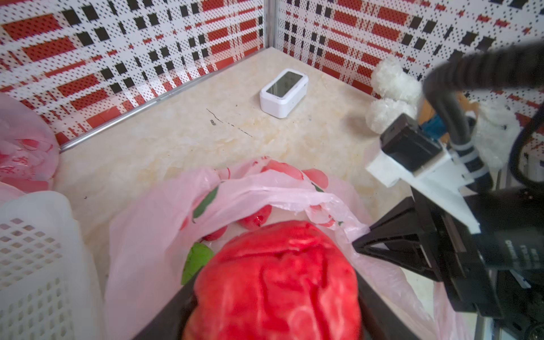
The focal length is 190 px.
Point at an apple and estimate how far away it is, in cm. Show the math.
Location: (276, 280)
Edges: (195, 280), (357, 280)
Size in the image = 357 - 195 = 162 px
Actual size ~ 5.9 cm
Distance from the camera = focal length * actual size / size in the image = 190 * 5.9 / 162 = 6.9 cm
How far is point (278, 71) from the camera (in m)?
0.600
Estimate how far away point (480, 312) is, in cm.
14.4
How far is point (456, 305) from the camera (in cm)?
15.5
